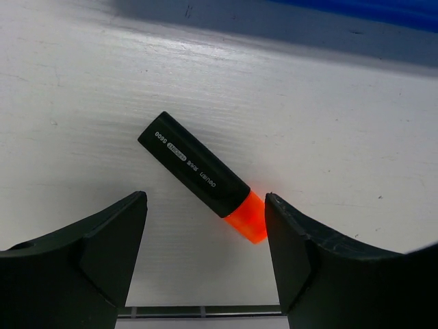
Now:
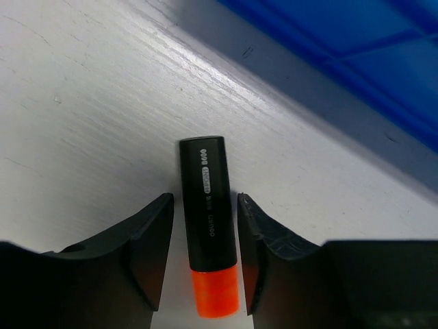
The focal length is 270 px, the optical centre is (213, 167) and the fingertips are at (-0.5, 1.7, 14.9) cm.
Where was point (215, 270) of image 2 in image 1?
[238, 205]
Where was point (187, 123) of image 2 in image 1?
[164, 97]
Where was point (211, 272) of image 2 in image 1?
[236, 209]
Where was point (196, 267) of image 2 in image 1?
[225, 213]
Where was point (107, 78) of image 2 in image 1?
[82, 88]
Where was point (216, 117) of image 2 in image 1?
[186, 81]
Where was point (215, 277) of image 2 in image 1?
[241, 210]
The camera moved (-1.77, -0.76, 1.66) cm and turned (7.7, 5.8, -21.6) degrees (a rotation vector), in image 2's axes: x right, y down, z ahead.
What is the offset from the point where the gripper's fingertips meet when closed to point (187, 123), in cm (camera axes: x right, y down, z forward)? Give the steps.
In image 1: (164, 97)
Lens distortion: small
Corrected for the turn = (164, 97) rotated by (-7.7, -5.8, 21.6) degrees = (160, 115)
Disparity in x = 160 - 187 = -27 px
Pixels from centre = 160 - 213 = -53 px
Depth = (focal length × move right - pixels from centre × move ahead) / disparity = (270 × (-1.77) - (-53) × 1.66) / (-27) = (-477.9 - (-87.98)) / (-27) = -389.92 / (-27) = 14.4 cm
Right of the camera = (x - centre x) × depth / focal length = (187 - 213) × 14.4 / 270 = -1.4 cm
Down from the camera = (y - centre y) × depth / focal length = (123 - 167) × 14.4 / 270 = -2.3 cm
Offset = (right, down, depth) - fingertips = (-1.4, -2.3, 14.4) - (-0.5, 1.7, 14.9) = (-0.9, -4.0, -0.5) cm
Between the fingers? no
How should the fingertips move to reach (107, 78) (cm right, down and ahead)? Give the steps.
In image 1: (82, 88)
Lens distortion: small
Corrected for the turn = (82, 88) rotated by (-7.7, -5.8, 21.6) degrees = (86, 75)
Disparity in x = 86 - 107 = -21 px
Pixels from centre = 86 - 213 = -127 px
Depth = (focal length × move right - pixels from centre × move ahead) / disparity = (270 × (-1.77) - (-127) × 1.66) / (-21) = (-477.9 - (-210.82)) / (-21) = -267.08 / (-21) = 12.7 cm
Right of the camera = (x - centre x) × depth / focal length = (107 - 213) × 12.7 / 270 = -5.0 cm
Down from the camera = (y - centre y) × depth / focal length = (78 - 167) × 12.7 / 270 = -4.2 cm
Offset = (right, down, depth) - fingertips = (-5.0, -4.2, 12.7) - (-0.5, 1.7, 14.9) = (-4.5, -5.9, -2.2) cm
Between the fingers? no
